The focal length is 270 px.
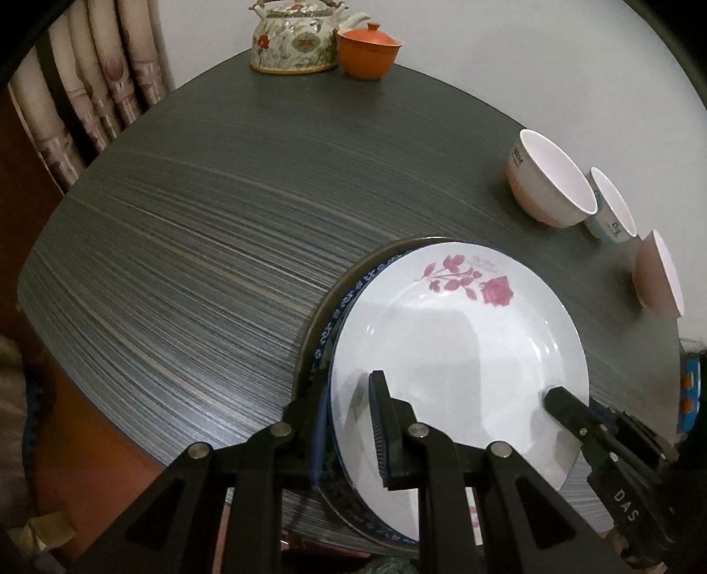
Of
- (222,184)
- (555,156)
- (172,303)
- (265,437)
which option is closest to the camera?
(265,437)

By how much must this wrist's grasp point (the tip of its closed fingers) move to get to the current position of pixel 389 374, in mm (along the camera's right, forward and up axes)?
(20, 3, -1)

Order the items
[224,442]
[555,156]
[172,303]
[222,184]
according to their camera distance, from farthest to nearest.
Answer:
[555,156] > [222,184] > [172,303] > [224,442]

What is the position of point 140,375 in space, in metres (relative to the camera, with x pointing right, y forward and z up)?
(-0.129, 0.127, -0.045)

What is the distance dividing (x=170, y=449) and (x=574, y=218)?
369mm

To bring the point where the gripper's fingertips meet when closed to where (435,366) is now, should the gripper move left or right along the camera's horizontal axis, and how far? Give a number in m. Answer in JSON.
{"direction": "right", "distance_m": 0.047}

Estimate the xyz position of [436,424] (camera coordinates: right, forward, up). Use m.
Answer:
(0.047, 0.132, -0.066)

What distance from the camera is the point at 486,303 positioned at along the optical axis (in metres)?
0.158

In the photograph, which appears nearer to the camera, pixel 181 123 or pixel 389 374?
pixel 389 374

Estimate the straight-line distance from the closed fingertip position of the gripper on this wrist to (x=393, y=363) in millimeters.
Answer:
23

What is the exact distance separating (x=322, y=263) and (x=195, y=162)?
0.156 meters

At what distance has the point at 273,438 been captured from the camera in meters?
0.071

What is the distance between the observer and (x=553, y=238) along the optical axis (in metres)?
0.232

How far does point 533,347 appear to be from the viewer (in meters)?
0.154

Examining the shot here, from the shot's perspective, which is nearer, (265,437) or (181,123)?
(265,437)

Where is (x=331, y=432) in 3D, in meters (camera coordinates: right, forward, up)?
(-0.007, 0.098, -0.051)

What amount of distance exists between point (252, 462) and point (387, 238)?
0.164 m

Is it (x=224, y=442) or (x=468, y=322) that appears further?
(x=468, y=322)

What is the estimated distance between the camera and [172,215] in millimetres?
167

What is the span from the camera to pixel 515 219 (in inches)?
8.93

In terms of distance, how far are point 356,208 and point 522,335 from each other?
0.149 meters

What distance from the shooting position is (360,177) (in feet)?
0.676

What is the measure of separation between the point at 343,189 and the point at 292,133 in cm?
8.9

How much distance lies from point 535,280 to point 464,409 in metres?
0.095

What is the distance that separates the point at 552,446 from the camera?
0.126m

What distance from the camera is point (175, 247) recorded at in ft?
0.523

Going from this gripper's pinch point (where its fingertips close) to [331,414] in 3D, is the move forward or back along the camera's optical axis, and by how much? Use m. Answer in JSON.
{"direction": "back", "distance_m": 0.030}
